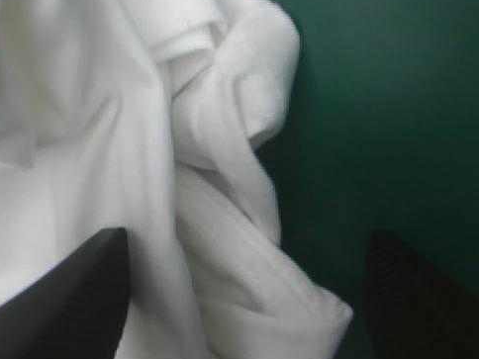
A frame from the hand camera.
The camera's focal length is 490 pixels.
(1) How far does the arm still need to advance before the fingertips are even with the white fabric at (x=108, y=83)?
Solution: 1.2 cm
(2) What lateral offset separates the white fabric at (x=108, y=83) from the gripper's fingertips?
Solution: Left 3.4 cm
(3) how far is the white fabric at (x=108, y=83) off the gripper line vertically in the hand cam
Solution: Up 4.4 cm
